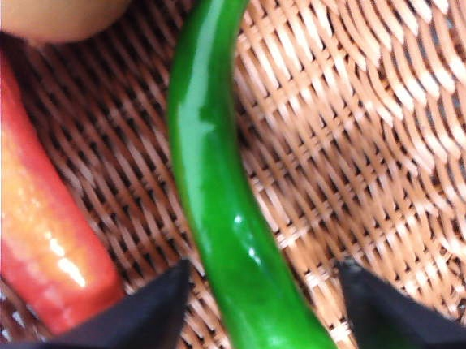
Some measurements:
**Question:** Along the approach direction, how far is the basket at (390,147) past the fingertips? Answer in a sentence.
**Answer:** The approach-axis offset between the TCP and the basket at (390,147) is 18 mm.

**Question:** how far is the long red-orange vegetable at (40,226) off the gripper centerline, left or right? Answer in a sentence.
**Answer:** The arm's lateral step to align the jaws with the long red-orange vegetable at (40,226) is 63 mm to the left.

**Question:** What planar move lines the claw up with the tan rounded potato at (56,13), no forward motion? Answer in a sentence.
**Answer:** Before approaching the tan rounded potato at (56,13), the arm must first move 51 mm to the left and 82 mm up.

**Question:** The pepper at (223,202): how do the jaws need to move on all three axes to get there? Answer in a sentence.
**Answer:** The end effector reaches the pepper at (223,202) with its fingertips after moving 12 mm to the left, 32 mm up and 14 mm back.

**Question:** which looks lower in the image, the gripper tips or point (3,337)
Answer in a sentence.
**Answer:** In the image, point (3,337) appears lower than the gripper tips.

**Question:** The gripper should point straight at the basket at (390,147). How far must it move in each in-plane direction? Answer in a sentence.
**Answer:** For the TCP to aim directly at the basket at (390,147), the required in-plane correction is 45 mm to the right and 41 mm up.

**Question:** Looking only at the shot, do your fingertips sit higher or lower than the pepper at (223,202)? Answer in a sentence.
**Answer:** The fingertips are lower in the shot.

